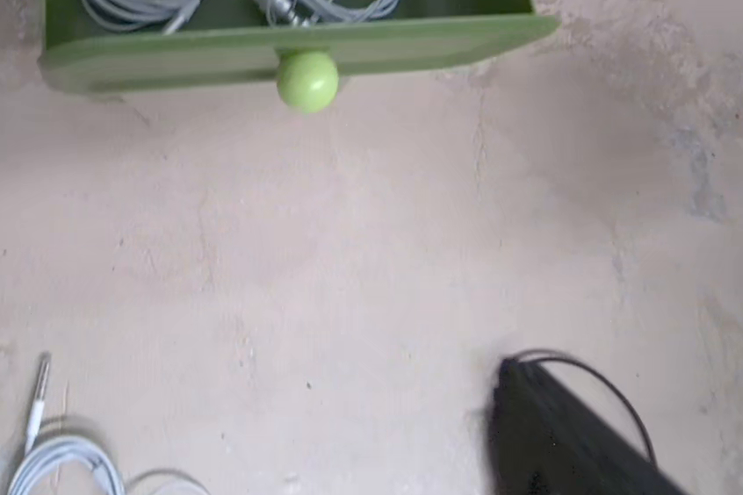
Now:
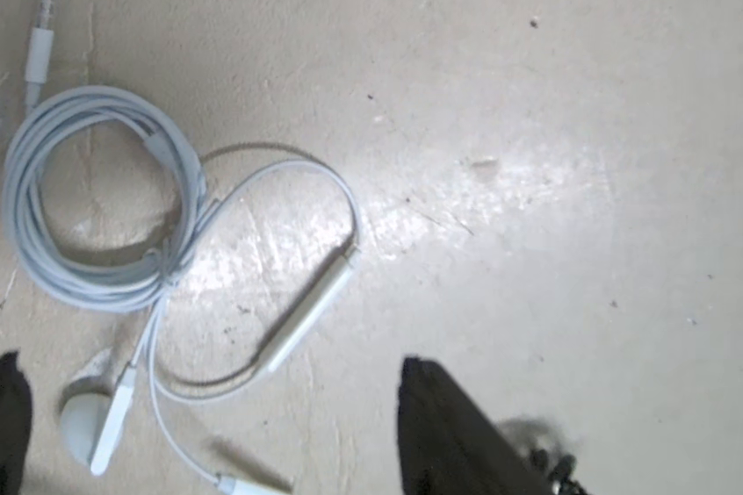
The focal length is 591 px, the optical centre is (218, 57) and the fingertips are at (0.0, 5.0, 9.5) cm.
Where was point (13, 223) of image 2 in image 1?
out of view
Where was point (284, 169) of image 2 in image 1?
[174, 489]
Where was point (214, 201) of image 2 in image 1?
out of view
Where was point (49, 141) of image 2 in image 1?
[34, 477]
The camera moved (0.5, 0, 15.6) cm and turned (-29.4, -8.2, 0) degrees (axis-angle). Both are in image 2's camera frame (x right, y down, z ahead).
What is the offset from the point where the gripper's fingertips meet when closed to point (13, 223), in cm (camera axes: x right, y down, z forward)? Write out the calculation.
Match in image 1: out of view, so can't triangulate
Depth by eye ≈ 14.3 cm
Right of the camera ≈ -4.9 cm
Down from the camera ≈ 3.8 cm
From the fingertips = (right, down, depth) - fingertips = (-4.9, 3.8, 14.3) - (0.0, 5.0, 9.5) = (-4.9, -1.2, 4.8) cm
Would closing now pinch that exact spot? no
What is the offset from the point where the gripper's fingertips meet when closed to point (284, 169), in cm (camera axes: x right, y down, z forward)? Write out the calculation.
Match in image 1: (174, 489)
Lens distortion: small, but non-square pixels can throw off triangulation
Depth by eye ≈ 15.3 cm
Right of the camera ≈ 1.7 cm
Down from the camera ≈ 2.7 cm
From the fingertips = (right, down, depth) - fingertips = (1.7, 2.7, 15.3) - (0.0, 5.0, 9.5) = (1.7, -2.3, 5.8) cm
Would closing now pinch that exact spot? no
